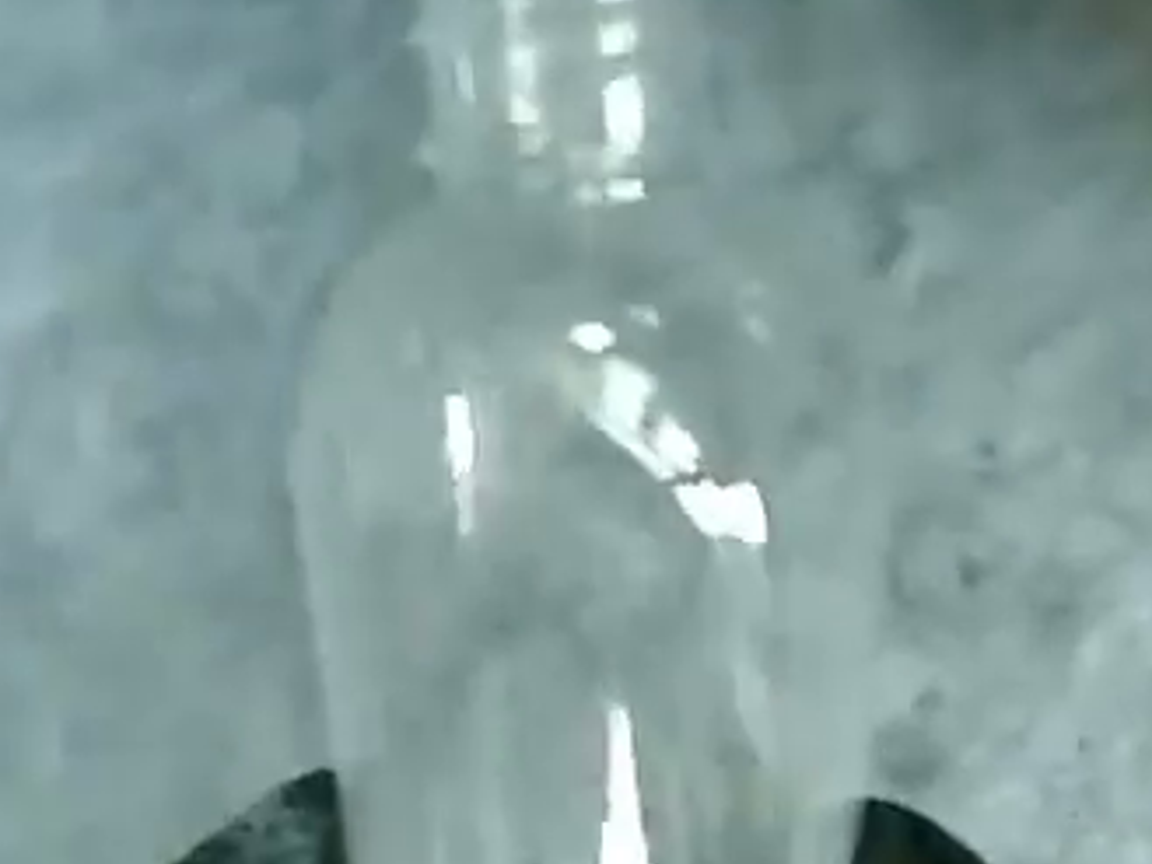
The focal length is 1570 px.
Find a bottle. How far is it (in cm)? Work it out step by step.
Position in the image: (583, 473)
Edge pixels: (320, 666), (849, 666)
Size in pixels = 849 - 320 = 529 px
Real size: about 4.2 cm
Depth = focal length * real size / size in pixels = 1570 * 4.2 / 529 = 12.5 cm
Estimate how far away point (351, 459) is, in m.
0.118
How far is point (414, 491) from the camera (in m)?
0.118
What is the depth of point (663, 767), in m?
0.127
